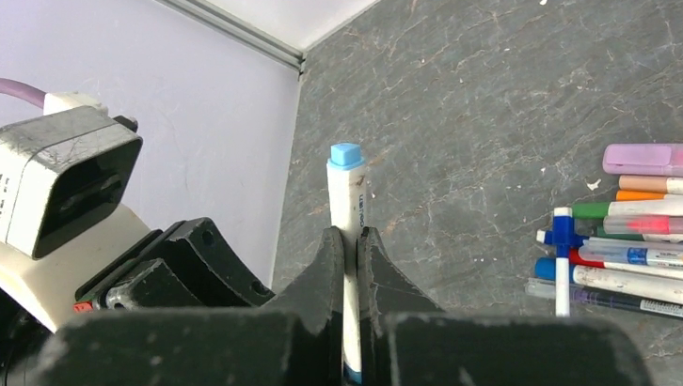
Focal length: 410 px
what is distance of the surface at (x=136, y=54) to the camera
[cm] around 66.9 cm
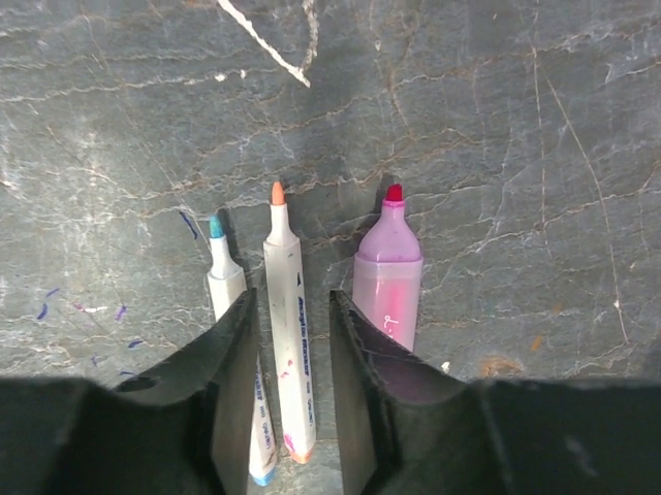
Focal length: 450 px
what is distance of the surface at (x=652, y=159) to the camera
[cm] around 16.8 cm
